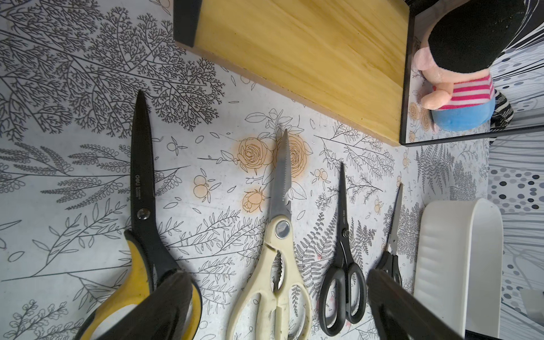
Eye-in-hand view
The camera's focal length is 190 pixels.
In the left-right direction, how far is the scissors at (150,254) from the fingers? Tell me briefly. About 8.0 cm left.
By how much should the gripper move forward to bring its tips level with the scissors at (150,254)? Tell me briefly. 2.5 cm from the fingertips.
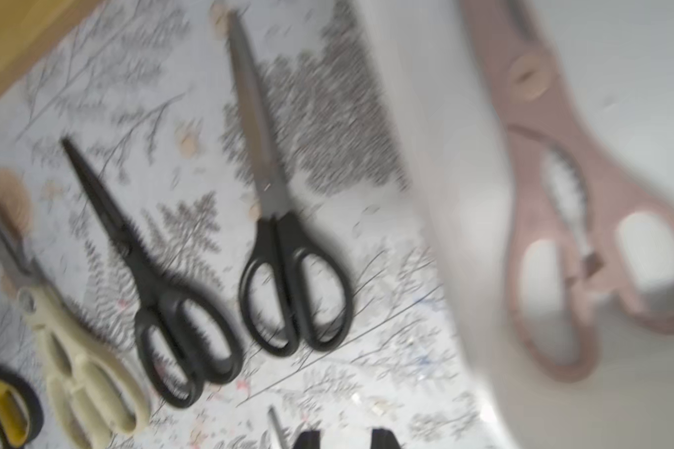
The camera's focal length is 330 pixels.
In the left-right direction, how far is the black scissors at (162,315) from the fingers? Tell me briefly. About 11.5 cm left.
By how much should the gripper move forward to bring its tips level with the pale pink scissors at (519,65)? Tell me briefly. 9.2 cm from the fingertips.
